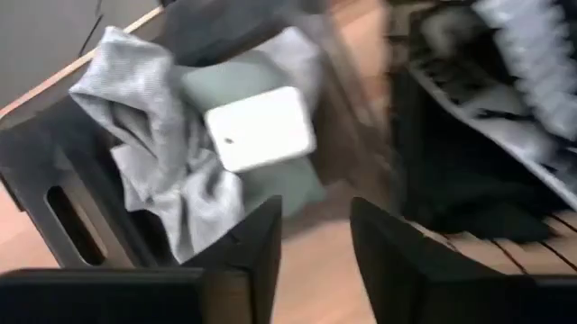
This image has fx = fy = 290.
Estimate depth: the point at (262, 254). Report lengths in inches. 2.6 in
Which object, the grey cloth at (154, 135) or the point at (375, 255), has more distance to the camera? the grey cloth at (154, 135)
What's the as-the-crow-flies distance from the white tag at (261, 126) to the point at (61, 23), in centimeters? 127.1 cm
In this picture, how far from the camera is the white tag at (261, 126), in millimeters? 152 mm
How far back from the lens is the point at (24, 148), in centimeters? 21.9 cm
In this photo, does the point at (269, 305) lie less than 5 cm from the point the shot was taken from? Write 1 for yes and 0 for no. 0
